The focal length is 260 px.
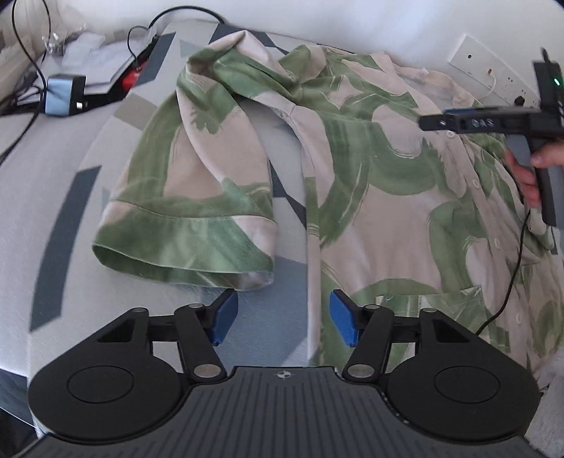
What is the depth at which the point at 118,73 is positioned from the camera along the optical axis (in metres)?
0.281

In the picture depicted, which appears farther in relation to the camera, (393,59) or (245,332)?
(393,59)

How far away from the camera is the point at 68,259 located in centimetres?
15.0

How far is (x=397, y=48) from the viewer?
1.366ft

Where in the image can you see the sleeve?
(187,226)

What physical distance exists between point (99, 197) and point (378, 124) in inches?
12.61

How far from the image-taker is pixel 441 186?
27.6 cm

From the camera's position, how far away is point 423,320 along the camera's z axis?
0.081m

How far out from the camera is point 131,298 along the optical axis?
0.158 meters

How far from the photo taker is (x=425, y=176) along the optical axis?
0.278 m

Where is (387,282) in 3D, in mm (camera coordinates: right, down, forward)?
(87, 41, 200)

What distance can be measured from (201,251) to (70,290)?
10.8 centimetres

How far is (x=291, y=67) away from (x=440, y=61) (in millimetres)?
424

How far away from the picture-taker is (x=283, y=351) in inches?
6.68

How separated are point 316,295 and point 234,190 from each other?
0.102 metres

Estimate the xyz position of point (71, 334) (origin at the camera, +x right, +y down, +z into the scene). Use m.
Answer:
(-0.147, 0.071, 0.127)

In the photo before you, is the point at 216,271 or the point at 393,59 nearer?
the point at 216,271

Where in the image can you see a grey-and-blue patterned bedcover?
(42, 187)

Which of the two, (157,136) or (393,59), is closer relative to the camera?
(157,136)
